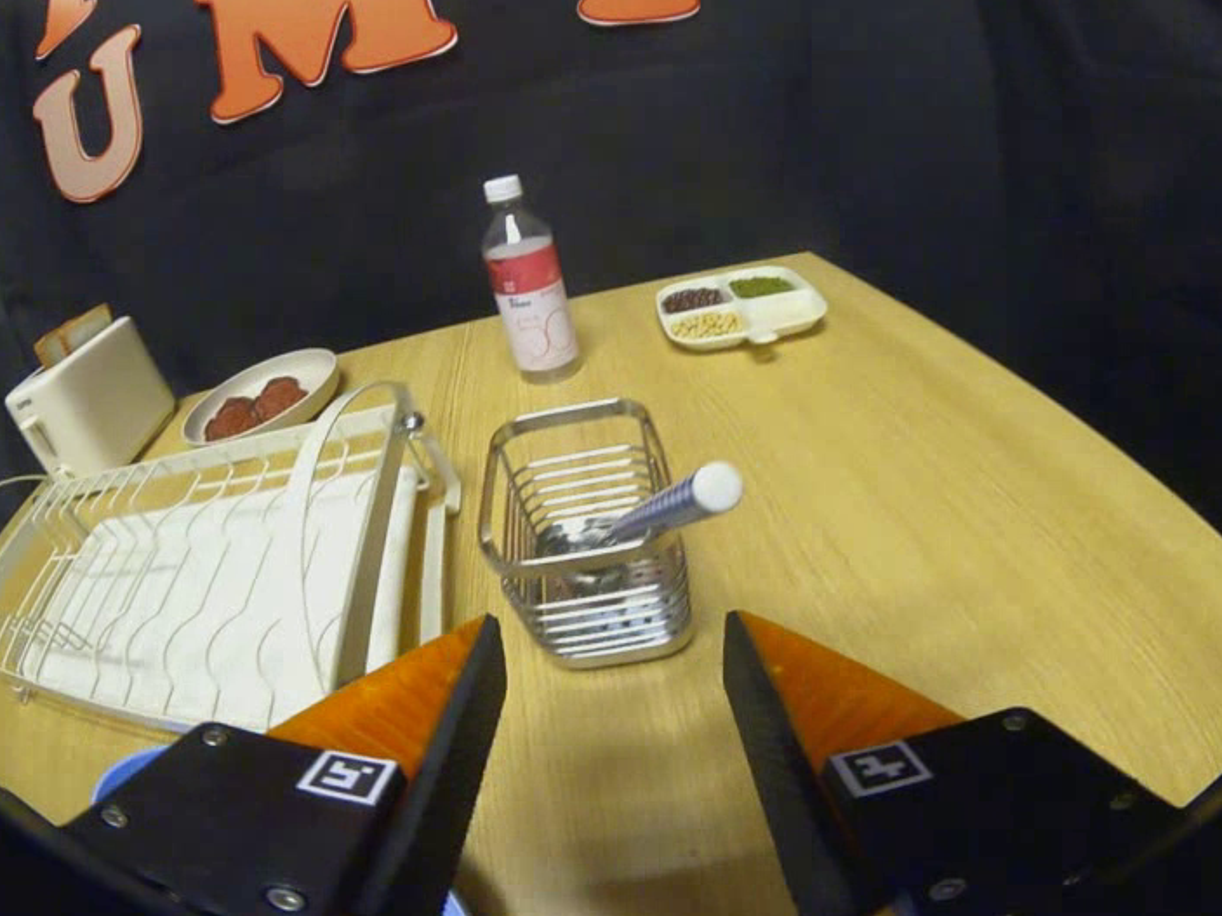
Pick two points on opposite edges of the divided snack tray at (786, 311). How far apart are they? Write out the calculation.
Real span ≈ 15.5 cm
Edge pixels: (657, 319), (820, 294)
Apparent span = √((820 − 657)² + (319 − 294)²) = 165 px
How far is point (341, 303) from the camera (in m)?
0.68
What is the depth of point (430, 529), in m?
0.31
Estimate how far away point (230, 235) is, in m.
0.61
